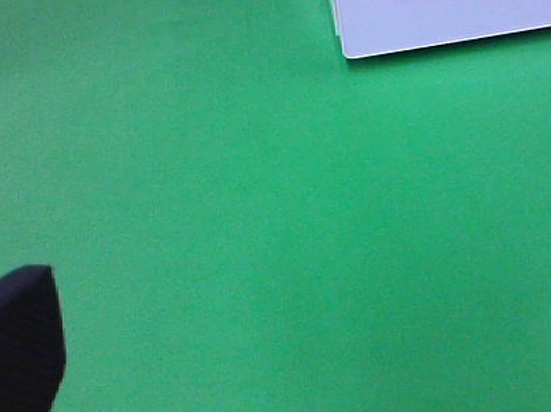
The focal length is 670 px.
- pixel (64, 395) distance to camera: 41.7 cm
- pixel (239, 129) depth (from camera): 51.7 cm
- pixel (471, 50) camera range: 51.7 cm
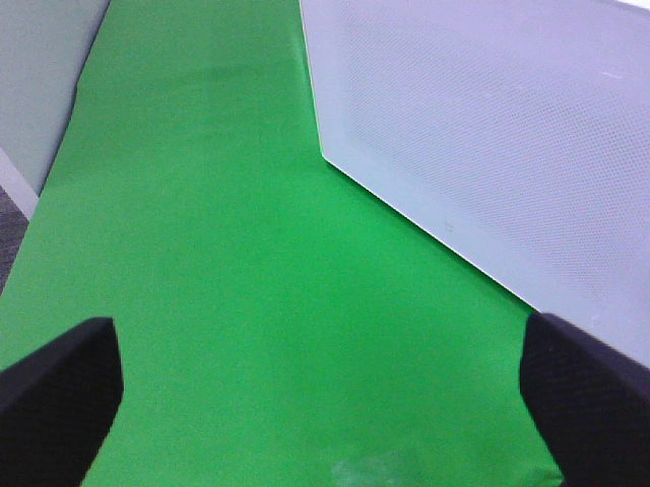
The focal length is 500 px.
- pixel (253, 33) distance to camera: 77.5 cm
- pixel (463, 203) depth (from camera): 39.4 cm
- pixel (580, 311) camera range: 35.5 cm
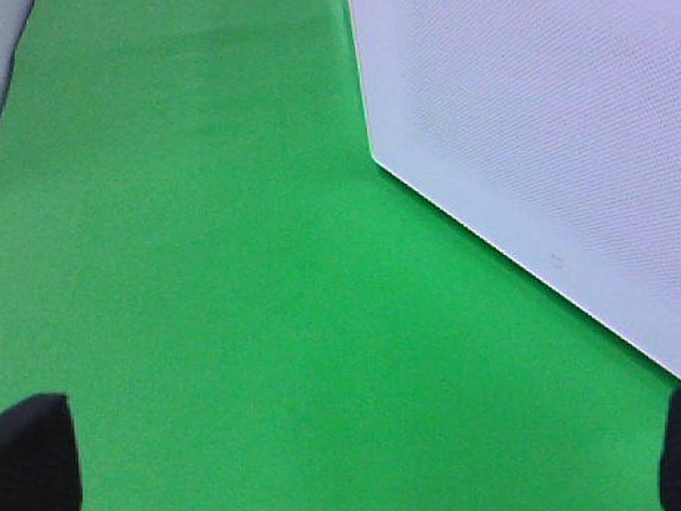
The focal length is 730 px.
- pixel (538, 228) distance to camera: 42.1 cm
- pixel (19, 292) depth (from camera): 53.0 cm
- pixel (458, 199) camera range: 47.6 cm
